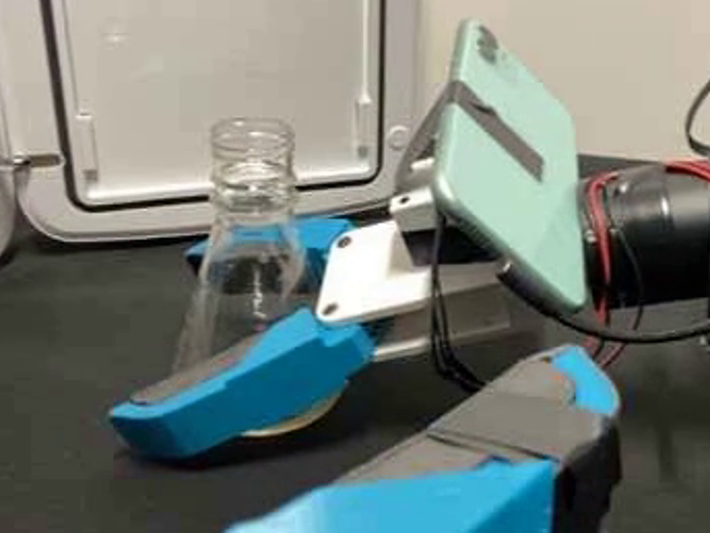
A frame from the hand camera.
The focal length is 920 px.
the spot at pixel (395, 381) distance to camera: 47.5 cm
the spot at pixel (180, 286) to the spot at pixel (622, 259) depth separation: 19.3 cm
the spot at pixel (110, 329) depth: 52.5 cm
